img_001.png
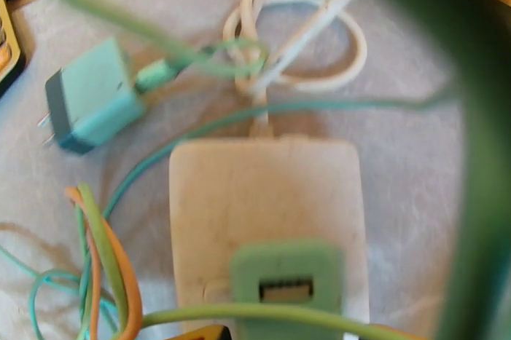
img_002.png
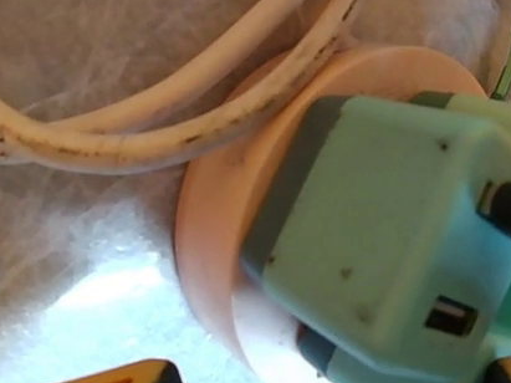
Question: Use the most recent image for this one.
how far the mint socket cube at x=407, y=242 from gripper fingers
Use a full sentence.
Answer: The mint socket cube at x=407, y=242 is located 3.4 centimetres from the end effector's fingertips.

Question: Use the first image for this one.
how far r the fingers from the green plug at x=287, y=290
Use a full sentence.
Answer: The distance separating the green plug at x=287, y=290 from the fingertips is 2.1 centimetres.

